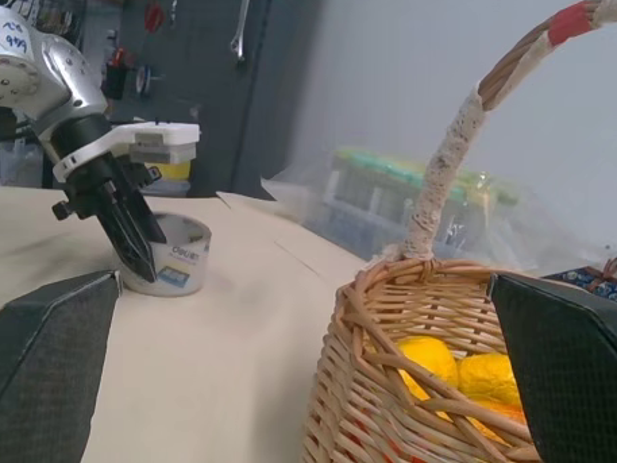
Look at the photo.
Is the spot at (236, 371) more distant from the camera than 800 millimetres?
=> No
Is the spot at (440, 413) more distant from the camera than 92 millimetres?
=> Yes
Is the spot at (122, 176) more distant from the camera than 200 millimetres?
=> Yes
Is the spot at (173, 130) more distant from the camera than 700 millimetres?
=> No
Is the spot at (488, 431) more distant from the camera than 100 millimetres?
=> Yes
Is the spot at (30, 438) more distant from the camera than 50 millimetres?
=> Yes
